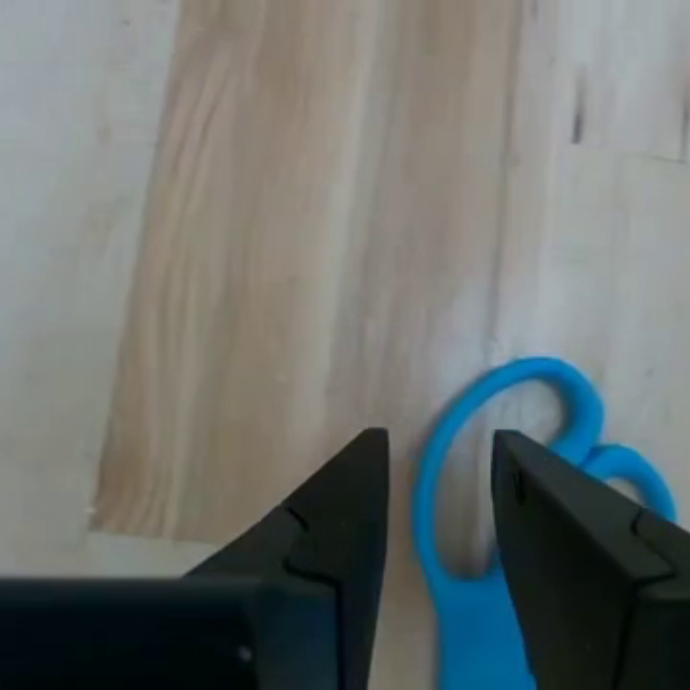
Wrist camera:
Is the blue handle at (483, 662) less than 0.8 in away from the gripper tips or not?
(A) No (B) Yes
A

